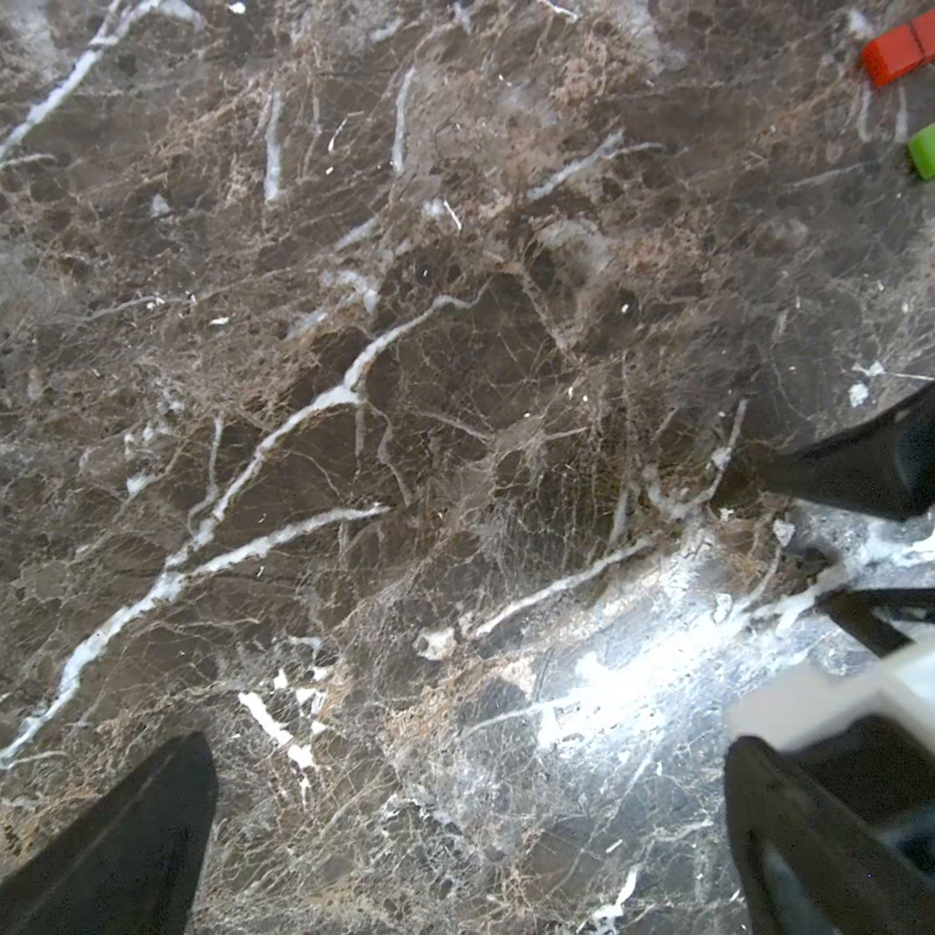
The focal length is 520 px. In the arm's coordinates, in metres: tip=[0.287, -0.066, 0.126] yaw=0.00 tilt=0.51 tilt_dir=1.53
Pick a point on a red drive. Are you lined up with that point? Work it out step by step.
Red drive: at (929, 40)
Where the gripper would land: (457, 614)
Gap right in the image ≈ 0.197 m
Gap up in the image ≈ 0.221 m
Image right, in the arm's axes = (cos(yaw), sin(yaw)) = (cos(0.00), sin(0.00)) = (1.000, 0.000)
Image up, in the arm's axes = (-sin(yaw), cos(yaw)) = (0.000, 1.000)
Move = gap right × image right + gap up × image up = 0.197 × (1.000, 0.000) + 0.221 × (0.000, 1.000) = (0.197, 0.221) m
New position = tip + move = (0.287, -0.066) + (0.197, 0.221) = (0.484, 0.155) m
Distance to move = √(0.197² + 0.221²) = 0.296 m
Lined up (within 0.02 m)? 0.296 ≥ 0.02, so no
